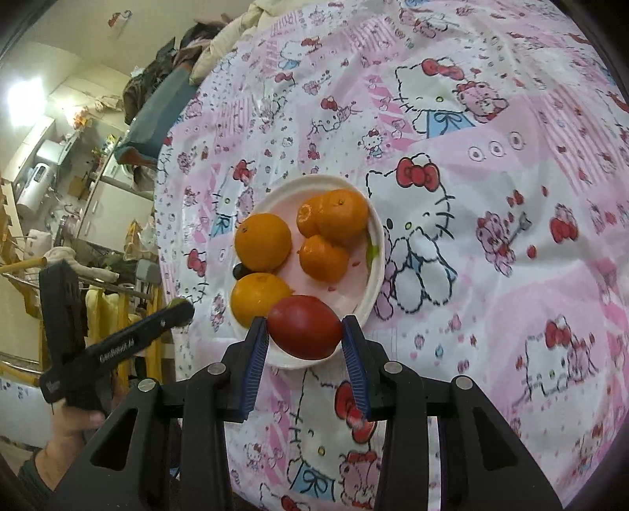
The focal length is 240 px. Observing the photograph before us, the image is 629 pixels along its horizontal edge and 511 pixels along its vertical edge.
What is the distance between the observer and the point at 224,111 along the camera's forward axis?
436mm

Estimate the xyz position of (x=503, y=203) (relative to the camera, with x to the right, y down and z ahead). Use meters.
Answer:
(0.152, -0.045, 0.136)

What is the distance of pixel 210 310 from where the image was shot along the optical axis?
318mm

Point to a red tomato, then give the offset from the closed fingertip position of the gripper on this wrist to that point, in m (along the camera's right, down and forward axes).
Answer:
(304, 331), offset (-0.002, -0.003, -0.016)

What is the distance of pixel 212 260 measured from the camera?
1.113 ft

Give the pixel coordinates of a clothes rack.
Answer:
(122,323)

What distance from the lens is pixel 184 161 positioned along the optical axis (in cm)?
45.0

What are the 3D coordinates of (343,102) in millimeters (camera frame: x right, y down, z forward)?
(49, -209, 266)

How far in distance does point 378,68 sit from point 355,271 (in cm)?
27.9

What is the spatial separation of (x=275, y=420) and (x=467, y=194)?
0.279 metres

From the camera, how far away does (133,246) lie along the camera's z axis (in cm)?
169.5

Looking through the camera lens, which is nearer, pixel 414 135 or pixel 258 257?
pixel 414 135

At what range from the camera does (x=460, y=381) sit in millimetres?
64

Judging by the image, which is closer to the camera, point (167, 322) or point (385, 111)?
point (167, 322)

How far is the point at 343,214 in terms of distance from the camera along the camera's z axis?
18.3cm

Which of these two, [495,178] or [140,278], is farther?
[140,278]

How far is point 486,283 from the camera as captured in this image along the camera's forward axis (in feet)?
0.466

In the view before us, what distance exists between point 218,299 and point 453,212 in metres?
0.295

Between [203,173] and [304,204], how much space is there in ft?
0.965
